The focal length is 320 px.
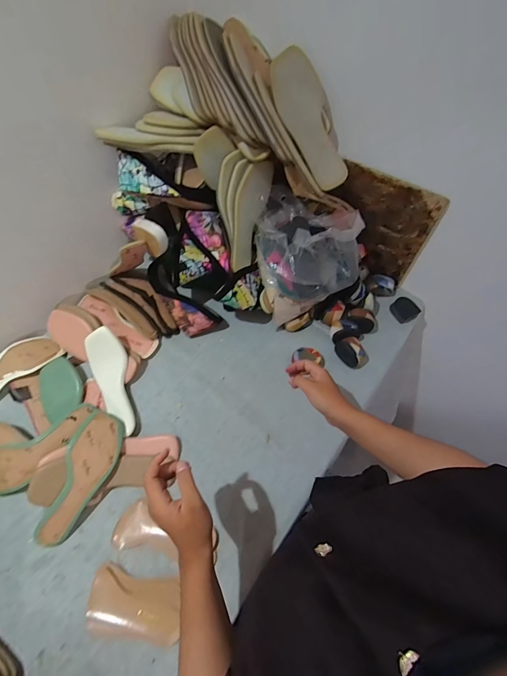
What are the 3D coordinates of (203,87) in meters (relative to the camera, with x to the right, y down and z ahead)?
(-0.089, -0.442, 0.570)

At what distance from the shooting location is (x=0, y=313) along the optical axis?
659 millimetres

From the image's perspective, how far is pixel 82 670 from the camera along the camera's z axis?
18.78 inches

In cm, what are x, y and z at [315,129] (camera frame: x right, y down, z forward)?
(11.1, -37.0, 57.3)

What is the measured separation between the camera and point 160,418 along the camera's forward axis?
66.7 centimetres

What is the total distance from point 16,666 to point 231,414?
488mm

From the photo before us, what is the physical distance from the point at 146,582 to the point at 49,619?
0.16 metres

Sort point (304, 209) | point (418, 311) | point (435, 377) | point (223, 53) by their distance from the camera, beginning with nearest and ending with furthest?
point (223, 53), point (304, 209), point (418, 311), point (435, 377)

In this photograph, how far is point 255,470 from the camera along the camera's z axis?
61.4 centimetres

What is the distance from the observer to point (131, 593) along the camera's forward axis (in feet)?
1.67

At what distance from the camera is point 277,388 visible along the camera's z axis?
2.254ft

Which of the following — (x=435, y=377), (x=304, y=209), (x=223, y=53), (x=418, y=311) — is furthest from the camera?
(x=435, y=377)

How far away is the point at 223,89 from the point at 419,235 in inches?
18.15

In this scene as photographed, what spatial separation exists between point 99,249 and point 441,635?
878 millimetres

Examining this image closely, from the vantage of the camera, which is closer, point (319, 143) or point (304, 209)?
point (319, 143)

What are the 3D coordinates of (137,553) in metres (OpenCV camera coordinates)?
(-0.199, 0.368, 0.552)

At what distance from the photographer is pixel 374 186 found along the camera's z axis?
651 millimetres

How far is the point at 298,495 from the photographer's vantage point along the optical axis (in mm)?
579

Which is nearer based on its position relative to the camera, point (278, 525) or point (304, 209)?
point (278, 525)

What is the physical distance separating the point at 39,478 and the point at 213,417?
0.32 metres

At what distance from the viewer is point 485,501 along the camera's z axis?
25.7 centimetres

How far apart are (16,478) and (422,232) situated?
90.8 cm
